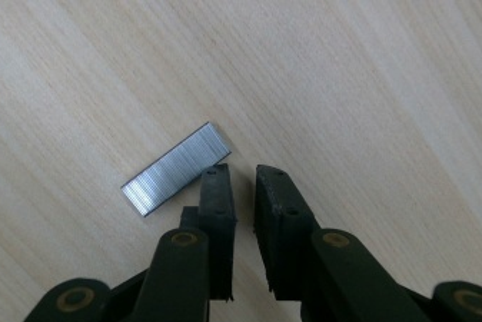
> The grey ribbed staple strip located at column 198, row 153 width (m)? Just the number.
0.012
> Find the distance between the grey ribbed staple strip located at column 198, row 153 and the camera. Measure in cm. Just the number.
10.8
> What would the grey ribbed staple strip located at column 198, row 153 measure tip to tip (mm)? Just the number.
37
